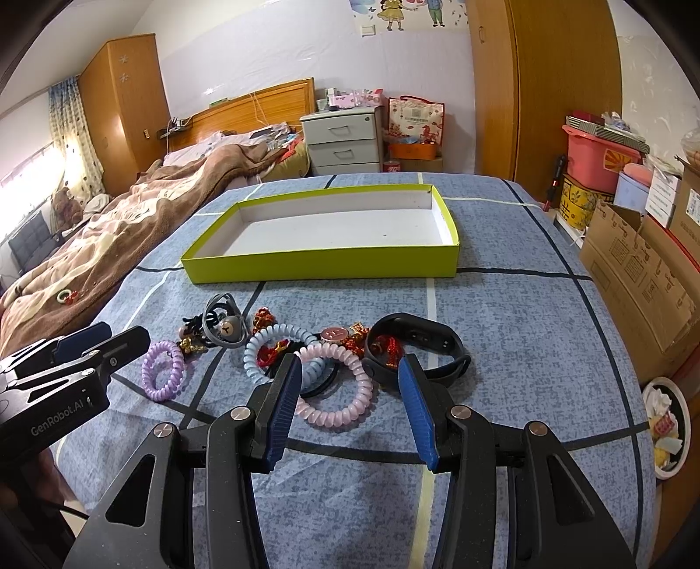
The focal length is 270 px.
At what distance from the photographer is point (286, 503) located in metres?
0.107

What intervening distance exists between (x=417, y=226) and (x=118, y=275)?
64.3 cm

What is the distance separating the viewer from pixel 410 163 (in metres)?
1.477

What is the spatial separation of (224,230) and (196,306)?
0.444 feet

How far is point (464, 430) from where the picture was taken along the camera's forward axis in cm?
6.8

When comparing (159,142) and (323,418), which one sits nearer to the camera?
(323,418)

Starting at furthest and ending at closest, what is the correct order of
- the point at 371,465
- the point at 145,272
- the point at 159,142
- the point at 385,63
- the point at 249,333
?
1. the point at 159,142
2. the point at 385,63
3. the point at 145,272
4. the point at 249,333
5. the point at 371,465

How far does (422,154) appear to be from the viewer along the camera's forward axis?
4.695ft

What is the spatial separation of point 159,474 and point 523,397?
0.595ft

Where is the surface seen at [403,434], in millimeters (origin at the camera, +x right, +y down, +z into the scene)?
(31, 77, 132)

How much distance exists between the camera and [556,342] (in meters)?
0.154

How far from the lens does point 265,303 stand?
0.226 m

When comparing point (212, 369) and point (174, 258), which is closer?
point (212, 369)

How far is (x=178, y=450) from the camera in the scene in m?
0.059

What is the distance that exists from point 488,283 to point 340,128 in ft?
4.285

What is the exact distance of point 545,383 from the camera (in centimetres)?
13.4

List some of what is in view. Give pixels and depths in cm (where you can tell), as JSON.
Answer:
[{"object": "grey clip", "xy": [228, 329], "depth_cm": 19.1}, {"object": "black wristband", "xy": [436, 333], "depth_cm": 16.7}, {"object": "shallow green box", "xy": [319, 261], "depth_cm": 22.6}, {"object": "purple coil bracelet", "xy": [163, 372]}, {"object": "bowl", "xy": [664, 424]}, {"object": "light blue coil", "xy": [263, 350], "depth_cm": 17.9}]

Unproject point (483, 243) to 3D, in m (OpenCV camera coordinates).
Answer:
(0.144, -0.054, 0.258)
